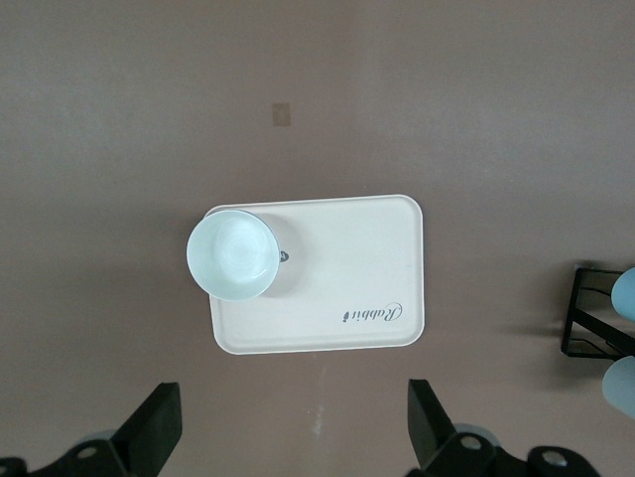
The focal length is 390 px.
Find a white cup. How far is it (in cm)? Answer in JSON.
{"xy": [234, 253], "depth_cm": 53.8}
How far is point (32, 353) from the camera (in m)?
0.588
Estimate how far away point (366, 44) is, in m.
0.500
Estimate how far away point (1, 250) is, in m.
0.561
